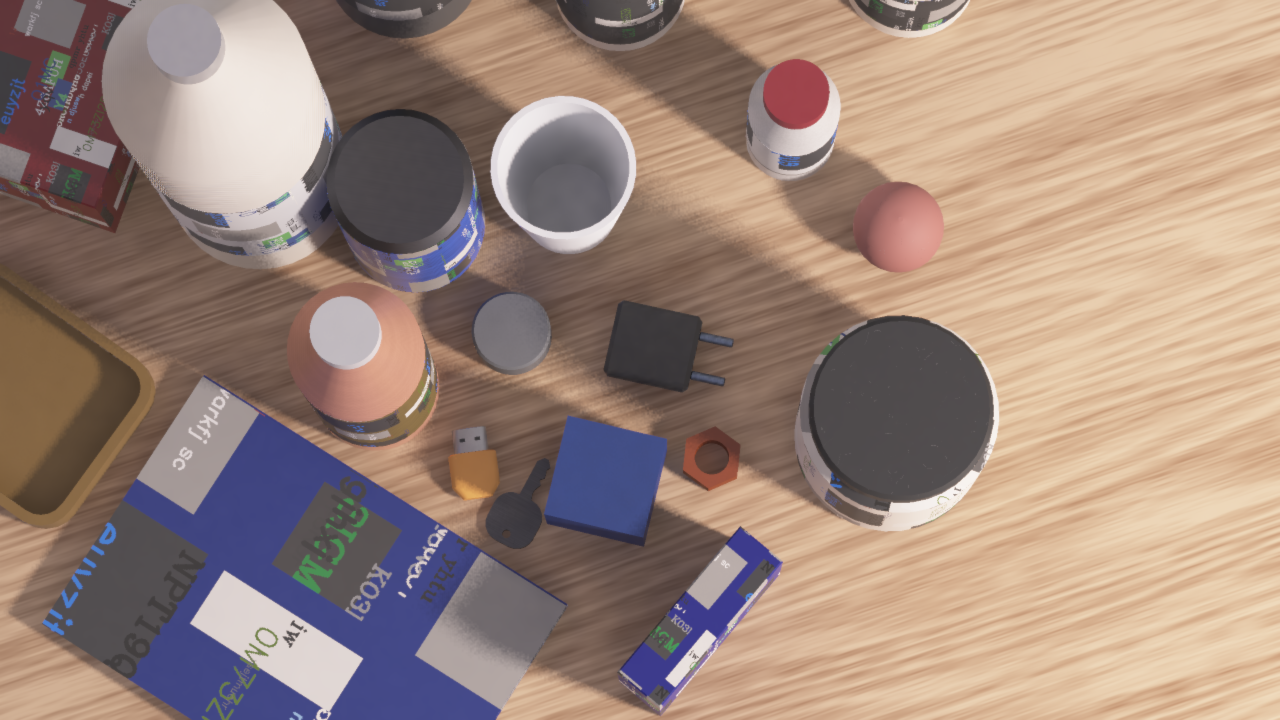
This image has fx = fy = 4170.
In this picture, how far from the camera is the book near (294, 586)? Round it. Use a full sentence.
Along the camera's viewing axis, the book near (294, 586) is 1.9 meters out.

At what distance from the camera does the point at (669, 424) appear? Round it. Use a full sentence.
The scene depth at the point at (669, 424) is 2.0 meters.

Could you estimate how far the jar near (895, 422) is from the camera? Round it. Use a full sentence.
Measured from the camera, the jar near (895, 422) is 1.9 meters away.

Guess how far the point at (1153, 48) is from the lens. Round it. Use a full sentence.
From the look of it, the point at (1153, 48) is 2.0 meters from the camera.

